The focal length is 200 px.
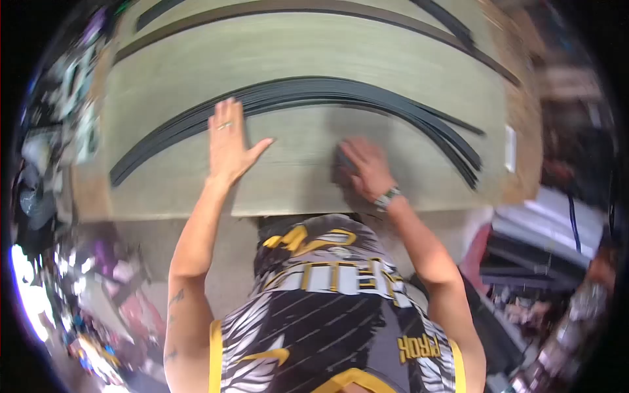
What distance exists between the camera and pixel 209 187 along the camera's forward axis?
0.36 metres

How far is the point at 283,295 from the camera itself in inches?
8.31

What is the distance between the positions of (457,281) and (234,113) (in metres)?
0.57

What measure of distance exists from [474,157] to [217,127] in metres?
0.73

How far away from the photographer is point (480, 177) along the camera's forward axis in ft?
1.67

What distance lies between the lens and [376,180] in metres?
0.41

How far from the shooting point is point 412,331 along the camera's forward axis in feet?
0.57

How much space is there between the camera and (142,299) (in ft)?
4.23

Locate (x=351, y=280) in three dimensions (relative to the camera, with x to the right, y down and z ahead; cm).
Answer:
(4.2, 9.4, 23.2)

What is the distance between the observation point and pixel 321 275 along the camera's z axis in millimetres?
240

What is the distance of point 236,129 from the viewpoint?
1.239 feet

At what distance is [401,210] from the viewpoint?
1.260 feet

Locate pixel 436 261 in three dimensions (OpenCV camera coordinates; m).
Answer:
(0.230, 0.111, 0.328)

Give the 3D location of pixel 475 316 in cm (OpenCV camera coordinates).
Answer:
(146.1, 103.9, 119.9)

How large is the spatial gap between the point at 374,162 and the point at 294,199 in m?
0.21

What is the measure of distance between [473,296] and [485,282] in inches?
45.42

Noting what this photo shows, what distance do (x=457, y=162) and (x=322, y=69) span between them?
475 mm
